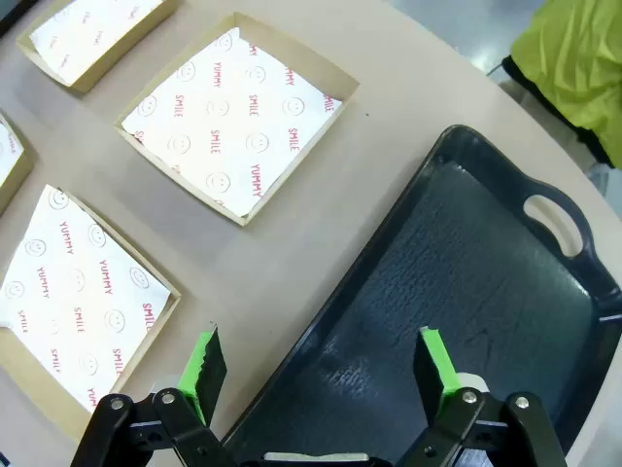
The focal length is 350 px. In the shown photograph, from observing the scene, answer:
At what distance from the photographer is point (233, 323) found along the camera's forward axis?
242mm

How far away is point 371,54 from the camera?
296 millimetres

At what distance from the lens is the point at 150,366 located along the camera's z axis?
0.749 feet

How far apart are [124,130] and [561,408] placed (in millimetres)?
472

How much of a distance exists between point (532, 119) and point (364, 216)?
23.2 centimetres

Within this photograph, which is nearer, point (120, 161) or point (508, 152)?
point (120, 161)

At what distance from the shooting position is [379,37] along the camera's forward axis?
0.991 ft

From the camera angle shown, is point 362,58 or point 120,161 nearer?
point 120,161

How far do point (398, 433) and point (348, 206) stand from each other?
0.180m

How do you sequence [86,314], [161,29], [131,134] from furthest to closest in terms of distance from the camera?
[161,29] → [131,134] → [86,314]

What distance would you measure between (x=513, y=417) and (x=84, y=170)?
0.312 m

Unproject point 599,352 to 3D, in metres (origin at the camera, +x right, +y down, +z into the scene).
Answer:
(0.298, 0.115, 0.267)

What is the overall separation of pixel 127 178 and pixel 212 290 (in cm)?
11.1

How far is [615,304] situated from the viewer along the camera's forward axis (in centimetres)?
27.2

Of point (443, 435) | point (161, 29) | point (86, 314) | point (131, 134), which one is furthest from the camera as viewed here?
point (161, 29)

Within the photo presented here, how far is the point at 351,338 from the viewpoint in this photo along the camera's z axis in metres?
0.245

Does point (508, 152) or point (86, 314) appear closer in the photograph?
point (86, 314)

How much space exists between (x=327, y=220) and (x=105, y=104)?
0.217m

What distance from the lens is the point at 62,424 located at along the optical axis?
203 millimetres

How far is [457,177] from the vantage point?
28.1cm

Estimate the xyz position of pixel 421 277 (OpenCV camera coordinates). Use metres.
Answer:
(0.083, 0.028, 0.260)

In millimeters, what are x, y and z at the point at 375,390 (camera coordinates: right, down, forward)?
(47, 109, 241)

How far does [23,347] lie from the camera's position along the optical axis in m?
0.213
